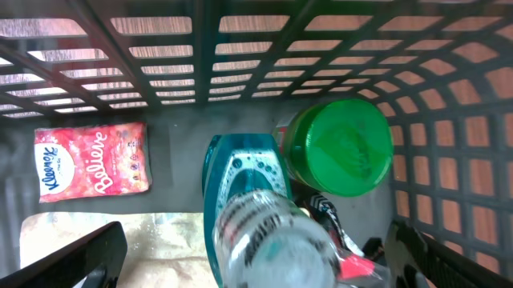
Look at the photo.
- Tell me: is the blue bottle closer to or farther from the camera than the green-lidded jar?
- Closer.
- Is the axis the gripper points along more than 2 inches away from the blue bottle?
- No.
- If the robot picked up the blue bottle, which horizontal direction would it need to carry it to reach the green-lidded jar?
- Right.
